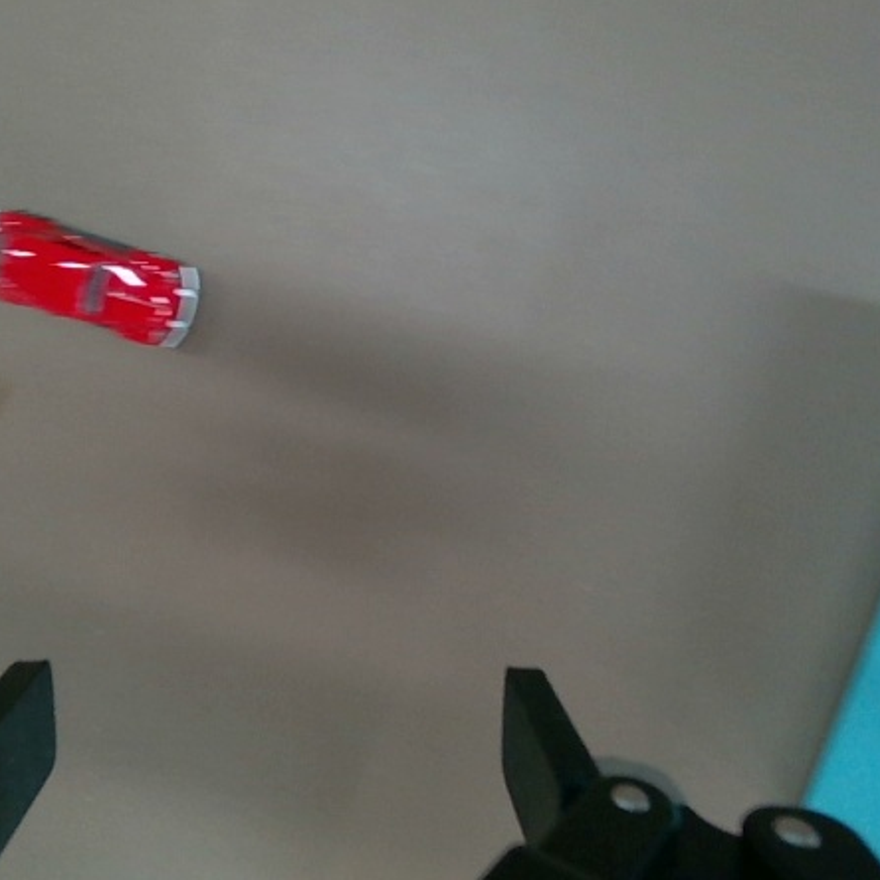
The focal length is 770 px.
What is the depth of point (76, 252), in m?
0.37
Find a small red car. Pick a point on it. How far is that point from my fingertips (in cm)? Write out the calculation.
Where the fingertips would meet: at (285, 686), depth ≈ 16.4 cm
Small red car: at (50, 266), depth ≈ 37.0 cm
Forward = object depth - fingertip depth = 37.0 - 16.4 = 20.6 cm
Right of the fingertips ≈ -12.7 cm
Down from the fingertips ≈ -12.8 cm
Total distance = sqrt(forward^2 + right^2 + down^2) = sqrt(20.6^2 + (-12.7)^2 + (-12.8)^2) = 27.4 cm
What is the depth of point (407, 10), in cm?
36.5
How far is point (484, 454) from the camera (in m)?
0.41
